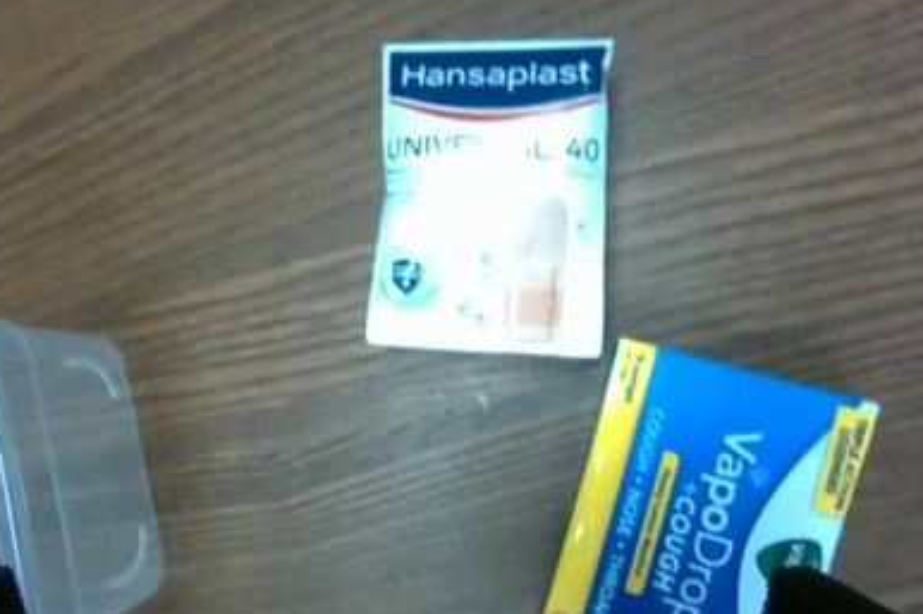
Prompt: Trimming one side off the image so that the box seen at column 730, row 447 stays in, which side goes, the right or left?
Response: Left.

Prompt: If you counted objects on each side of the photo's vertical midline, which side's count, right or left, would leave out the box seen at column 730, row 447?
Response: Left.

